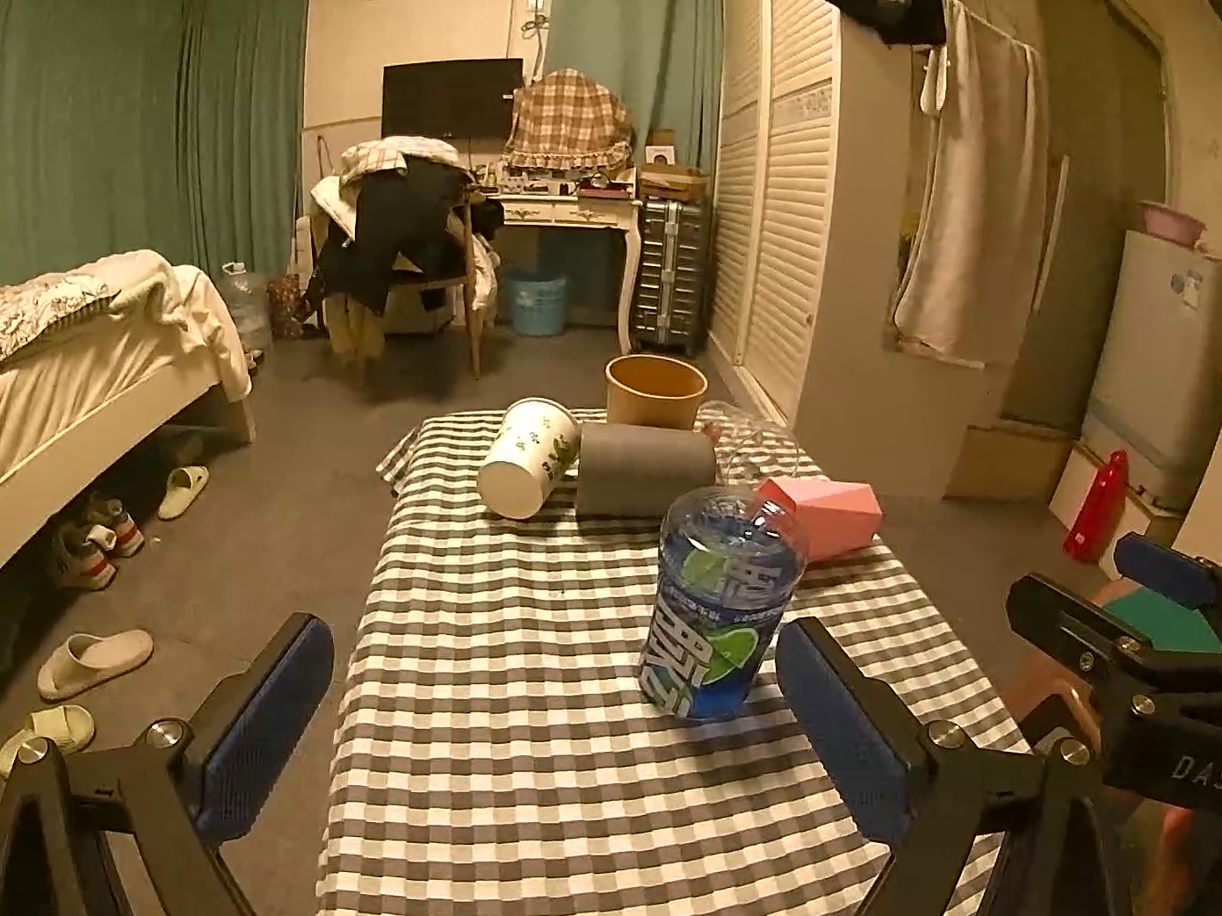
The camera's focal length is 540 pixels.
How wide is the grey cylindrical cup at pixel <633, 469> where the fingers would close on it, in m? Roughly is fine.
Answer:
I'd say 0.07 metres.
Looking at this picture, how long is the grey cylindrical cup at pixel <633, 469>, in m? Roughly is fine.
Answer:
Around 0.10 metres long.
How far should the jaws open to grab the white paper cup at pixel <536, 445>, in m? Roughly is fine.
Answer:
Somewhere near 0.06 metres.
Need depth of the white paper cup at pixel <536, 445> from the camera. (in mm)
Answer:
It's roughly 401 millimetres from the lens.
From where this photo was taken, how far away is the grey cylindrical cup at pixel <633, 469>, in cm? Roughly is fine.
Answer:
Estimated at 38 centimetres.
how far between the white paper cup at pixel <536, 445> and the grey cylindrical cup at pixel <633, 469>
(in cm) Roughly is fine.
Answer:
Around 7 centimetres, point to point.
